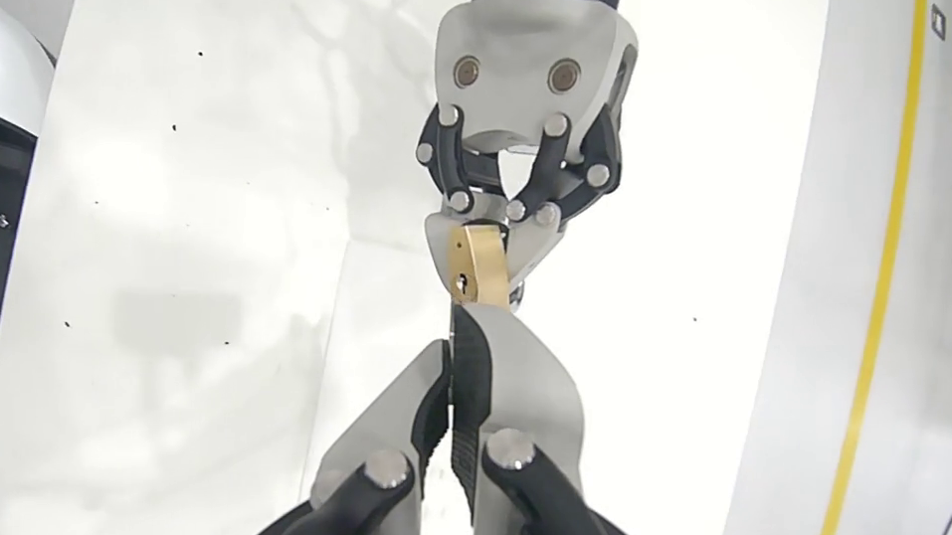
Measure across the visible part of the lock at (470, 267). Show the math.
True size ≈ 2.3 cm
Edge pixels: (448, 267), (507, 267)
Size in the image = 507 − 448 = 59 px
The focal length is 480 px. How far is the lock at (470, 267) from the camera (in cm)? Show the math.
Distance = focal length × true size ÷ size in the image = 480 × 2.3 ÷ 59 = 18.7 cm
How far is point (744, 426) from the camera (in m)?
0.45
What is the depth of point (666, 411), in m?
0.42
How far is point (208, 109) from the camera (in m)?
0.29
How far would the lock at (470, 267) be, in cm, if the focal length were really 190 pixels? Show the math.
Distance = focal length × true size ÷ size in the image = 190 × 2.3 ÷ 59 = 7.4 cm
